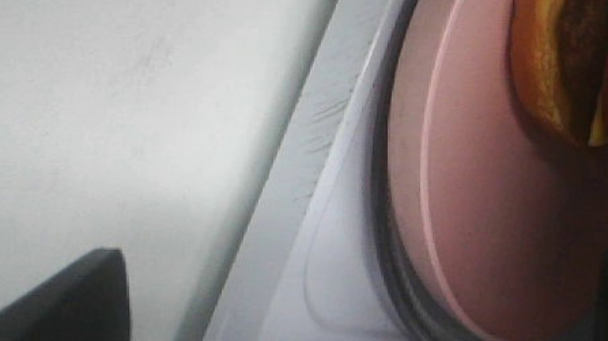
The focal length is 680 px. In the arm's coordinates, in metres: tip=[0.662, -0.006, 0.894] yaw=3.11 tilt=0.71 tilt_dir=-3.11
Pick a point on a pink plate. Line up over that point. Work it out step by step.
Pink plate: at (509, 213)
Going straight down, the gripper lands at: (72, 106)
Gap right in the image ≈ 0.159 m
Gap up in the image ≈ -0.067 m
Image right, in the arm's axes = (cos(yaw), sin(yaw)) = (cos(3.11), sin(3.11)) = (-1.000, 0.032)
Image up, in the arm's axes = (-sin(yaw), cos(yaw)) = (-0.032, -1.000)
Move = gap right * image right + gap up * image up = 0.159 * (-1.000, 0.032) + (-0.067) * (-0.032, -1.000) = (-0.157, 0.072) m
New position = tip + move = (0.662, -0.006) + (-0.157, 0.072) = (0.505, 0.066) m
Length of the move = sqrt((-0.157)^2 + 0.072^2) = 0.173 m
Lined up before the move (within 0.02 m)? 0.173 >= 0.02, so no
